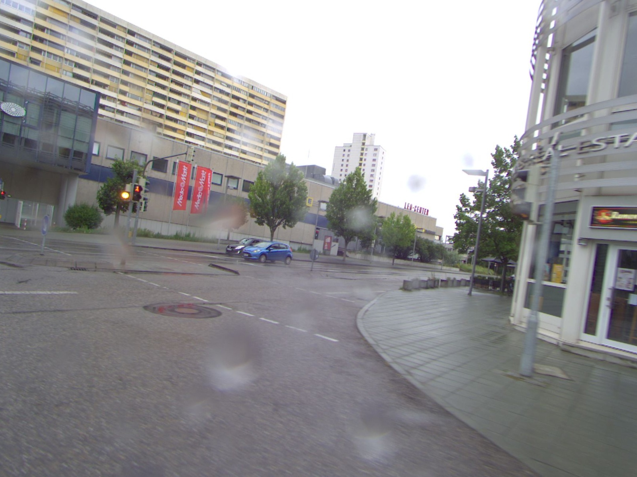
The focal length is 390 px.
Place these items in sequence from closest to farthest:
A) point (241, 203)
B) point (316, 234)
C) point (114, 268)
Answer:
point (114, 268) < point (241, 203) < point (316, 234)

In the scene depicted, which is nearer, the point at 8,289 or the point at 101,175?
the point at 8,289

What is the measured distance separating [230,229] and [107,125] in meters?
16.8

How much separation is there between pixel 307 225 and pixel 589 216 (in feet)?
175

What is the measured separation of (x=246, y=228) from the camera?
177ft

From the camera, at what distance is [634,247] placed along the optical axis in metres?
8.02

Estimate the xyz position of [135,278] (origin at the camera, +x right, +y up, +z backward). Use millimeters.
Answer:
(-5126, -1089, -10998)

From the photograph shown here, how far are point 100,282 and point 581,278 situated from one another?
11023mm

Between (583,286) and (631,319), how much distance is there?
436cm

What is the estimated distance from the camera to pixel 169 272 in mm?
13485

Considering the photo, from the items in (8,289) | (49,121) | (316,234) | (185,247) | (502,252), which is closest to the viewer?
(8,289)

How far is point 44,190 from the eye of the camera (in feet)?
127

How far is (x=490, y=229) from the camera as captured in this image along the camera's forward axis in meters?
24.8

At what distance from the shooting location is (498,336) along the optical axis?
9066 millimetres

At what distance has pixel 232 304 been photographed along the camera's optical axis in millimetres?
8867

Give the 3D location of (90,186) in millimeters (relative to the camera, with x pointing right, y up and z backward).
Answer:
(-23909, 5229, -41301)

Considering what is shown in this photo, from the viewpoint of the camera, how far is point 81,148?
113 ft

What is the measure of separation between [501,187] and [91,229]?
31.4 meters

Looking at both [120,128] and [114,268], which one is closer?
[114,268]

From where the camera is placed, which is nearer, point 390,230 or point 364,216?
point 364,216

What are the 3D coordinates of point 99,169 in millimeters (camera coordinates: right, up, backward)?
(-23189, 7047, -41757)

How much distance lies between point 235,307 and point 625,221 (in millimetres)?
8281

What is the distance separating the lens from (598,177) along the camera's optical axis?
864 centimetres
